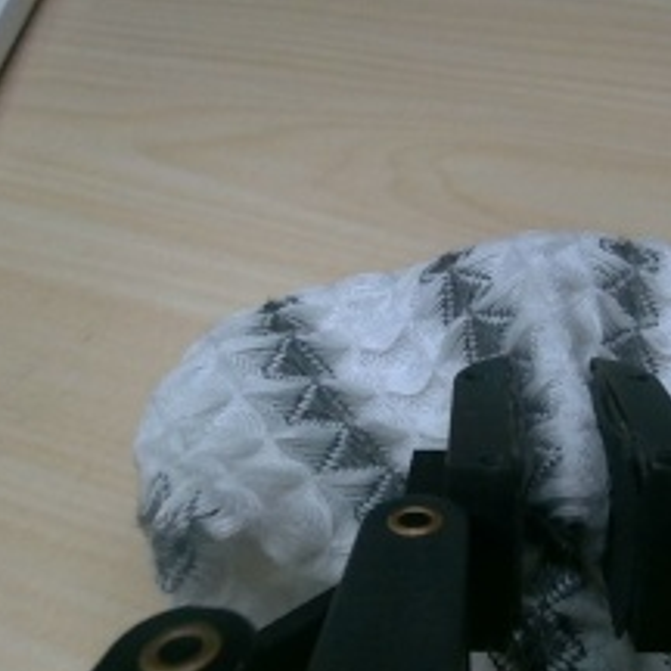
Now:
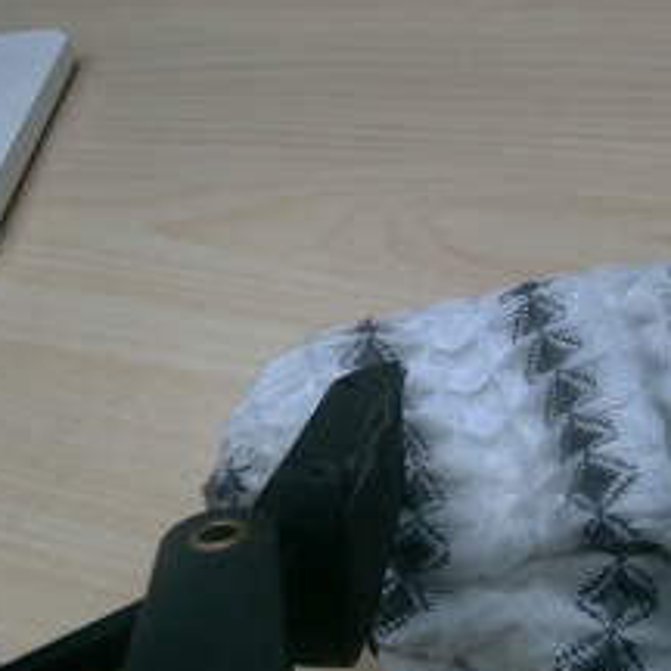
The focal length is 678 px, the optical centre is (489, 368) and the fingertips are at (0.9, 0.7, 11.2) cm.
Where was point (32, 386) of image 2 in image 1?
out of view
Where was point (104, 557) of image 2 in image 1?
[64, 508]
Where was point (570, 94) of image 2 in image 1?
[598, 36]
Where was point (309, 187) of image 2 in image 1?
[308, 117]
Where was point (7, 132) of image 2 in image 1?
out of view
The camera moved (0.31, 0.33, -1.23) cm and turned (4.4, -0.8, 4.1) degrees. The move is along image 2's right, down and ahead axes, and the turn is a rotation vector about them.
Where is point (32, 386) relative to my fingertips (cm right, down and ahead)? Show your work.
Match in image 1: out of view, so can't triangulate
Depth by eye ≈ 17.6 cm
Right of the camera = (x - centre x) · depth / focal length = (32 - 489) · 17.6 / 678 = -11.9 cm
Down from the camera = (y - centre y) · depth / focal length = (386 - 368) · 17.6 / 678 = 0.5 cm
Offset = (right, down, depth) - fingertips = (-11.9, 0.5, 17.6) - (0.9, 0.7, 11.2) = (-12.8, -0.2, 6.4) cm
Between the fingers? no
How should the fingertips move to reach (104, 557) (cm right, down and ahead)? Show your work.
Match in image 1: (64, 508)
Lens distortion: small
Corrected for the turn = (64, 508) rotated by (-4.4, 0.8, -4.1) degrees = (81, 592)
Parallax in y = 592 - 557 = 35 px
Pixels from centre = 592 - 368 = 224 px
Depth = (focal length · move down - pixels from centre · move ahead) / parallax = (678 · 0.33 - 224 · (-1.23)) / 35 = (223.74 - (-275.52)) / 35 = 499.26 / 35 = 14.3 cm
Right of the camera = (x - centre x) · depth / focal length = (104 - 489) · 14.3 / 678 = -8.1 cm
Down from the camera = (y - centre y) · depth / focal length = (557 - 368) · 14.3 / 678 = 4.0 cm
Offset = (right, down, depth) - fingertips = (-8.1, 4.0, 14.3) - (0.9, 0.7, 11.2) = (-9.0, 3.3, 3.1) cm
Between the fingers? no
